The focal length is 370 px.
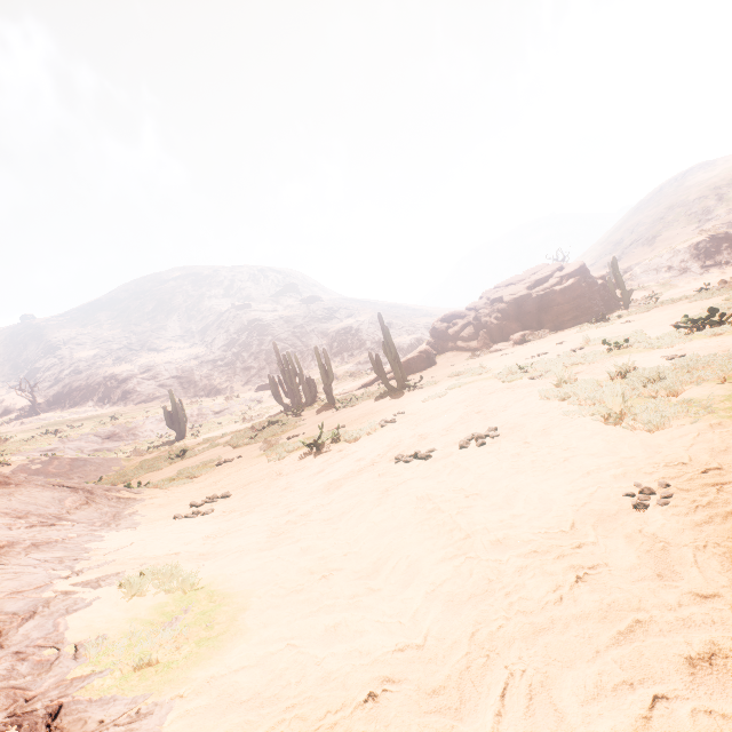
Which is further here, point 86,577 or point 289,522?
point 289,522

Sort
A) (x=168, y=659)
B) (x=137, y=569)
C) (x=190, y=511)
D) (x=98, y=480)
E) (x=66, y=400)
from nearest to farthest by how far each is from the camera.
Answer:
(x=168, y=659) → (x=137, y=569) → (x=190, y=511) → (x=98, y=480) → (x=66, y=400)

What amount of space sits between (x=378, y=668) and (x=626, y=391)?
5668mm

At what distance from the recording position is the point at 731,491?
105 inches

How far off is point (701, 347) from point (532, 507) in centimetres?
674

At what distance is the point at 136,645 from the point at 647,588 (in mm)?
3229

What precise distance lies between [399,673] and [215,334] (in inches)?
3054

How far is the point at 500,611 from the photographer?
220cm

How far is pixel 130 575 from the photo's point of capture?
350cm

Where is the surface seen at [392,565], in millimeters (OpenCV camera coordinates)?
(223, 1659, 3043)

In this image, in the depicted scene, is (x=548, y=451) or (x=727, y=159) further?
(x=727, y=159)

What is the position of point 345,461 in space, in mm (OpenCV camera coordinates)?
(-390, 1861, 7133)

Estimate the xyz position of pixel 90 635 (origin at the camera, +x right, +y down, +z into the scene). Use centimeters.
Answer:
(-193, 189, 257)

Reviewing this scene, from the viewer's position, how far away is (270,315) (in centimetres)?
7344

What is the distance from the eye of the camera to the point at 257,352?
62688mm

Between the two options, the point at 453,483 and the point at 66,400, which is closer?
the point at 453,483

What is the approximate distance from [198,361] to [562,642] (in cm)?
6970

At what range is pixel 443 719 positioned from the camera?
1.65m

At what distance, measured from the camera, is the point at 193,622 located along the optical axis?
274 cm

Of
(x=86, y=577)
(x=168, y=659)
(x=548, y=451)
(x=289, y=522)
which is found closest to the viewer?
(x=168, y=659)

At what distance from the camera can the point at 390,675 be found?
6.47ft

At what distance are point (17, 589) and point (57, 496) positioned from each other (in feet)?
14.9

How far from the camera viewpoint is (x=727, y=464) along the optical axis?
117 inches
